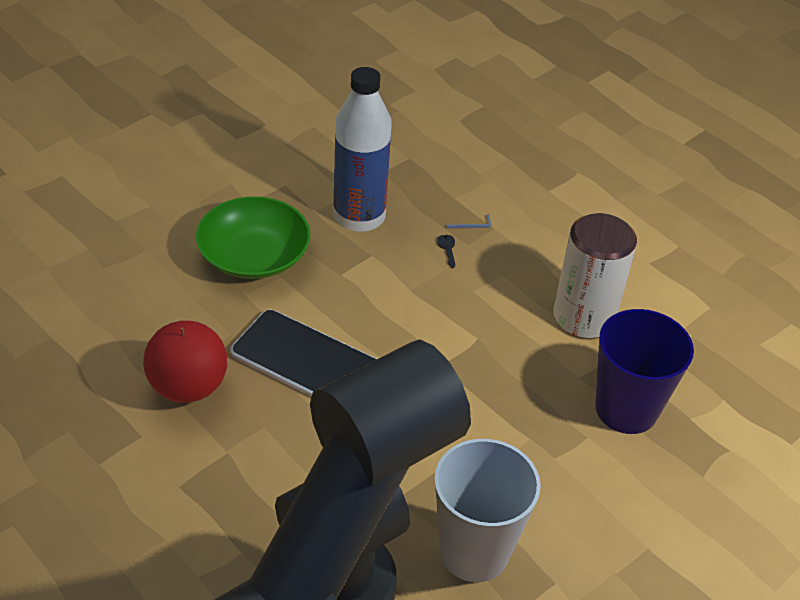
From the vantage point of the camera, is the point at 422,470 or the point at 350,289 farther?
the point at 350,289

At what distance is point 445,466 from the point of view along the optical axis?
103.7cm

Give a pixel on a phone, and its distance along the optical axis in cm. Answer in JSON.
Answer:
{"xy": [296, 352], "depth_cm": 123.2}

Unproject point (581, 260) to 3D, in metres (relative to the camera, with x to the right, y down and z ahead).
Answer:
(0.177, -0.039, 1.205)

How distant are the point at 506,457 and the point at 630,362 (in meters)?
0.23

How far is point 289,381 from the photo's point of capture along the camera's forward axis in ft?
3.96

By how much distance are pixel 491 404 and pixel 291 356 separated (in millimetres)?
204

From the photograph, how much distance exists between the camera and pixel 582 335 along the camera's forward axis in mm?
1271

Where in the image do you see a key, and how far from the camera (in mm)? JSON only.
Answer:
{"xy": [448, 246], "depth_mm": 1357}

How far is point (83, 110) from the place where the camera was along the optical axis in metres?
1.49

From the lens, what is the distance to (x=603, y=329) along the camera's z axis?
115.5cm

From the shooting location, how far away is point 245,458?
1.15m

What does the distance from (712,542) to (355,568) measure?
0.34 m

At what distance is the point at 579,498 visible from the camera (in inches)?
44.86

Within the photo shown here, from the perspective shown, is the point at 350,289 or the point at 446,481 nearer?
the point at 446,481

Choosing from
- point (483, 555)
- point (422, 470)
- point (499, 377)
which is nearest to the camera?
point (483, 555)

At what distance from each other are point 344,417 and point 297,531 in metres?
0.08

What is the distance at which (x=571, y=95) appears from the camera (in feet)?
5.15

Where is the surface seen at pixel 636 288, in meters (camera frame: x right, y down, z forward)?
(0.256, -0.012, 1.334)
